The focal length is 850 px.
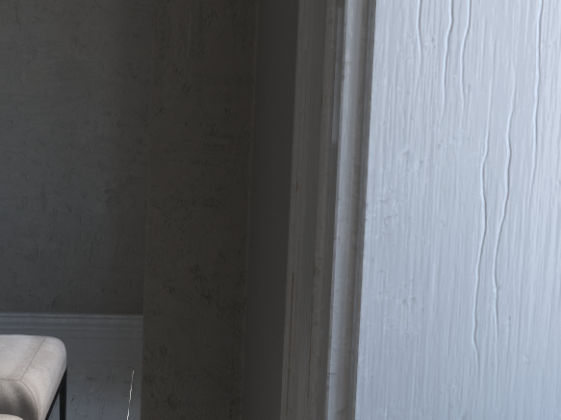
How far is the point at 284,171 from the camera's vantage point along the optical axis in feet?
4.02

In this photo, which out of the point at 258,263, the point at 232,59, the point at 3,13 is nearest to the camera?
the point at 258,263

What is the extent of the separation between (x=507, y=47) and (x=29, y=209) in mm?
4101

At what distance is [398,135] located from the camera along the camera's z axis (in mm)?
738

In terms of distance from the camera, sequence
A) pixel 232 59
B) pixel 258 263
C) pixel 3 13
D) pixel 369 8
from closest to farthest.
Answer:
pixel 369 8, pixel 258 263, pixel 232 59, pixel 3 13

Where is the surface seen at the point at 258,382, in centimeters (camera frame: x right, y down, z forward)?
(-4, 29, 144)

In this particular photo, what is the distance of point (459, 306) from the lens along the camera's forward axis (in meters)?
0.76

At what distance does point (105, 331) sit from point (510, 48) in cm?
412

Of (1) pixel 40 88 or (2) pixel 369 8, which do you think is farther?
(1) pixel 40 88

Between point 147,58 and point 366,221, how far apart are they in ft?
13.1

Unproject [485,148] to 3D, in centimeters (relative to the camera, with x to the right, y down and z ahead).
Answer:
(18, -5, 75)

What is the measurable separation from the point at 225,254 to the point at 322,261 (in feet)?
2.85

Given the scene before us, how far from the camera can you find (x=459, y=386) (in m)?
0.76

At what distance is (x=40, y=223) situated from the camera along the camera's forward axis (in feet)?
14.9

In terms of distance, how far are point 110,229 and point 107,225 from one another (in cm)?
3

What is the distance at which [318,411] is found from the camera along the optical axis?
80cm

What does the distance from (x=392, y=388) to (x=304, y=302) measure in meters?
0.15

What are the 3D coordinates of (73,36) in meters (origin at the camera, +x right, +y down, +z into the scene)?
(-1.10, -0.93, 4.51)

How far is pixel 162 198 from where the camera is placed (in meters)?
1.62

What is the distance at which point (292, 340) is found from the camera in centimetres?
92

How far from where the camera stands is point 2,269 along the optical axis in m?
4.55

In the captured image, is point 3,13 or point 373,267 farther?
point 3,13

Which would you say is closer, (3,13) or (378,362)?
(378,362)
